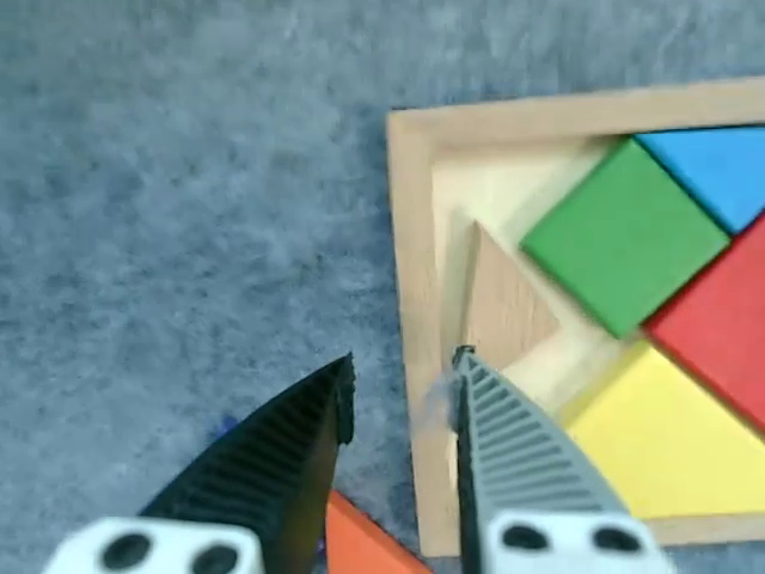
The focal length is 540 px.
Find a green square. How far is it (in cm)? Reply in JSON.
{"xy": [625, 233], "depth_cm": 13.1}
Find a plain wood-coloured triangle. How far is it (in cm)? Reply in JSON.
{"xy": [503, 312], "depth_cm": 14.3}
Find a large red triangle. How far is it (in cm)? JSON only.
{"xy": [717, 330], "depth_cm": 13.3}
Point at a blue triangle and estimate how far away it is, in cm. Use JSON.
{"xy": [717, 160], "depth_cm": 12.7}
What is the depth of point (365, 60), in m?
0.14
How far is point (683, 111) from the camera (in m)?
0.13
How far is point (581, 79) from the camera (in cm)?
13.5
